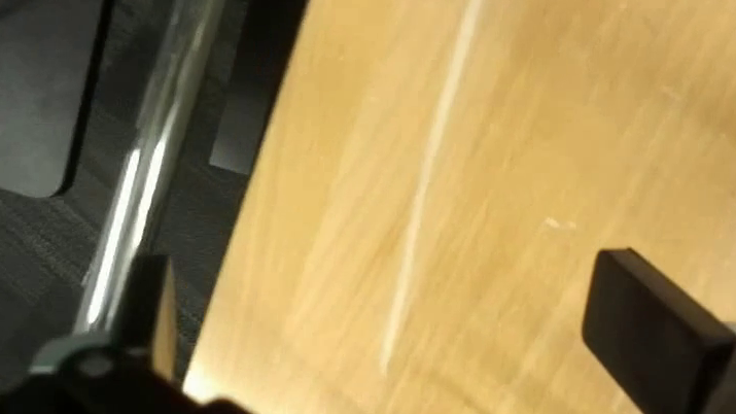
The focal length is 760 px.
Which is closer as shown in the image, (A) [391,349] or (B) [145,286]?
(B) [145,286]

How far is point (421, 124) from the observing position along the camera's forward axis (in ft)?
0.923

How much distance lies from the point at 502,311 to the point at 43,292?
1.187m

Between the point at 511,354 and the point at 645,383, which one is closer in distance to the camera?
the point at 645,383

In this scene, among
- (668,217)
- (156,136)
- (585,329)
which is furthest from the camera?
(156,136)

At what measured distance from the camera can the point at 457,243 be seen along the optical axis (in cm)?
28.2

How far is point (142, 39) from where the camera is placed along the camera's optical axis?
4.027 ft

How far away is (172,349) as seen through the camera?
0.134 meters

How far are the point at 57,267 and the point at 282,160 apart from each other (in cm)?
112.3

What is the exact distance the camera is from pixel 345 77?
0.930 ft

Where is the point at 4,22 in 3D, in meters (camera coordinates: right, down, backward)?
(-0.225, -0.116, -0.453)

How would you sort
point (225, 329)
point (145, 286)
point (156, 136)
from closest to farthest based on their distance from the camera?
1. point (145, 286)
2. point (225, 329)
3. point (156, 136)

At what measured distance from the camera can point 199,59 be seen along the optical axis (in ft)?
1.046

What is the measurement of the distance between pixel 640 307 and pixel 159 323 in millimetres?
89

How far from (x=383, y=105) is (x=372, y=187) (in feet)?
0.100

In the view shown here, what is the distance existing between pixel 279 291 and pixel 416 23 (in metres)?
0.112

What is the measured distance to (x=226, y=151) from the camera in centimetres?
116.5

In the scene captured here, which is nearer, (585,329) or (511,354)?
(585,329)

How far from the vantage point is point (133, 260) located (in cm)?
32.5

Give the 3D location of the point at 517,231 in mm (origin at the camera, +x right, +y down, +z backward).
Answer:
(53, 9, -279)

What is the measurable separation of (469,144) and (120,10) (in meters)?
1.091

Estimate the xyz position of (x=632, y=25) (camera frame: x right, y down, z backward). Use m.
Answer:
(0.087, -0.060, -0.270)

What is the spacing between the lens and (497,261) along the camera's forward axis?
28.1 centimetres
